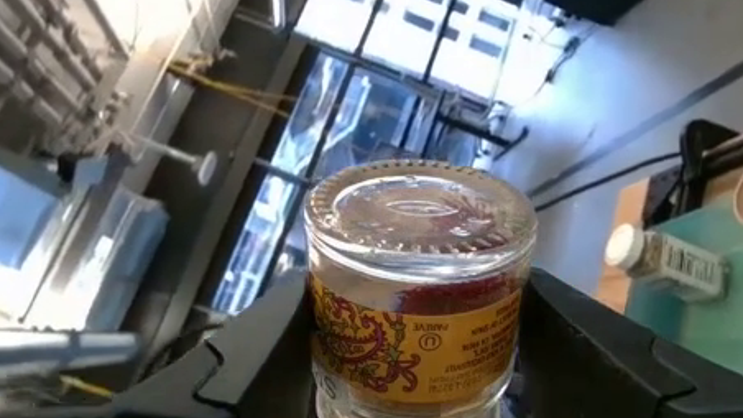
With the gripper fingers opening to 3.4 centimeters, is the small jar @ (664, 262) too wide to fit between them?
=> Yes.
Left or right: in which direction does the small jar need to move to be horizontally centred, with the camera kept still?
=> left
